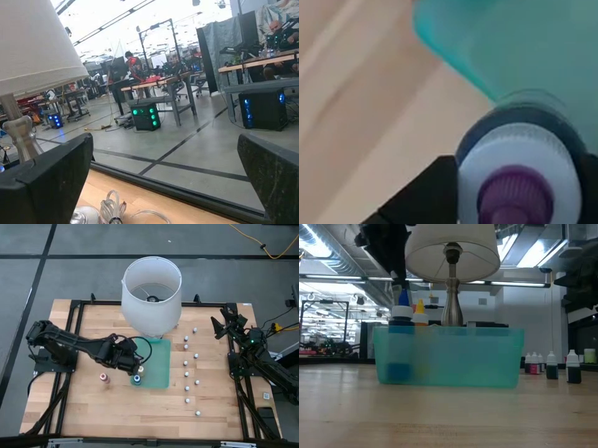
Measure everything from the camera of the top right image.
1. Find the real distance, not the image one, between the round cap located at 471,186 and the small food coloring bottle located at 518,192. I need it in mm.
Best guess: 11 millimeters.
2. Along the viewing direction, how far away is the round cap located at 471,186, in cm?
Estimated at 9 centimeters.
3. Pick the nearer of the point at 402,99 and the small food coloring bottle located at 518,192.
Looks like the small food coloring bottle located at 518,192.
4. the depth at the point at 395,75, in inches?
Estimated at 13 inches.
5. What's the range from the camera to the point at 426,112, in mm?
I'd estimate 314 millimeters.
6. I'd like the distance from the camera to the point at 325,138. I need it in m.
0.33 meters, roughly.
